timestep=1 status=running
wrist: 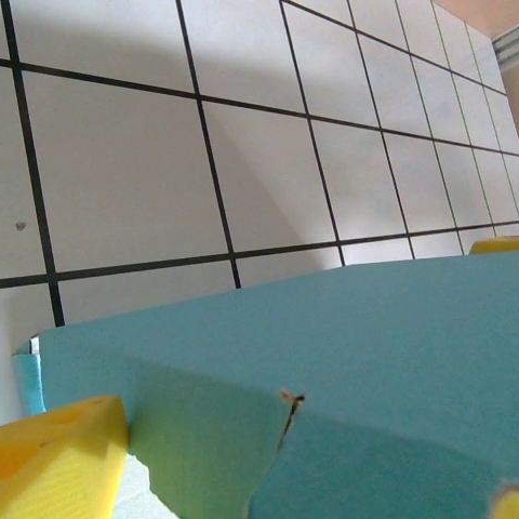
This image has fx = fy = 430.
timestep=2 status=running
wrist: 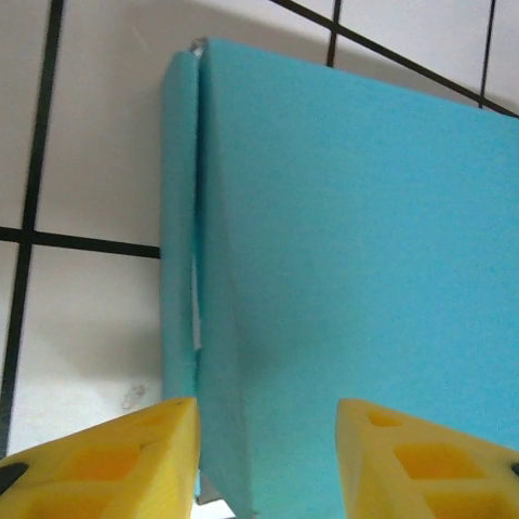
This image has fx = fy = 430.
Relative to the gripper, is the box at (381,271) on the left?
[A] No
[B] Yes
A
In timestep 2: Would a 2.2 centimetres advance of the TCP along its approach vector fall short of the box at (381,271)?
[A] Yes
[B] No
A
